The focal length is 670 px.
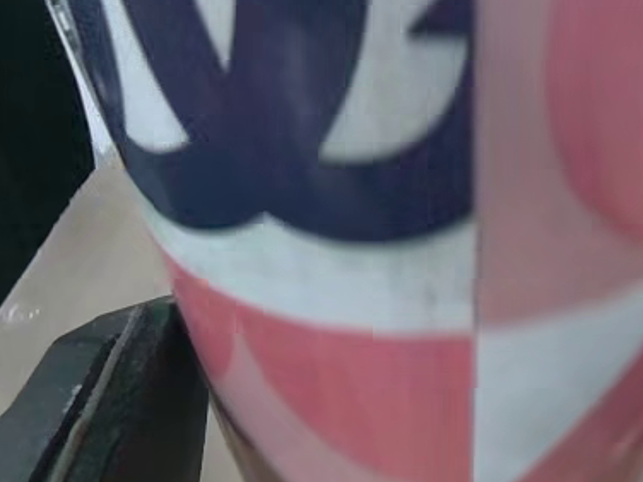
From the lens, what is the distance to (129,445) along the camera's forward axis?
0.210 ft

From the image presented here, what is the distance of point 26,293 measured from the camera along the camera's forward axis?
20.5cm

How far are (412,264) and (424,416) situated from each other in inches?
0.56

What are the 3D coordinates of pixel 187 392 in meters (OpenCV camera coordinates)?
(-0.016, 0.018, 0.080)

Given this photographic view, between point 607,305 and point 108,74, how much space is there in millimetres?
48

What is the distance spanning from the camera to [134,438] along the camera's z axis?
0.07 metres

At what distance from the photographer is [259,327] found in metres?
0.06

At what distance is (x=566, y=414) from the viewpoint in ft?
0.19

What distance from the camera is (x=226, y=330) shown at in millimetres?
66

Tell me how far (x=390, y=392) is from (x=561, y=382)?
0.01 meters

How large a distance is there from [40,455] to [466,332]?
3.9 cm

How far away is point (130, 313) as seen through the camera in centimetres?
8.0

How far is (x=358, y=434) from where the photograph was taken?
6.1cm

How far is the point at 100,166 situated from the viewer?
0.26 metres

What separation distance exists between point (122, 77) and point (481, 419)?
0.04 meters

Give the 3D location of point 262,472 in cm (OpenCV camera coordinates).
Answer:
(-0.7, 2.6, 7.6)

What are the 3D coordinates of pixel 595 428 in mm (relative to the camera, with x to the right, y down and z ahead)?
(27, 18, 62)
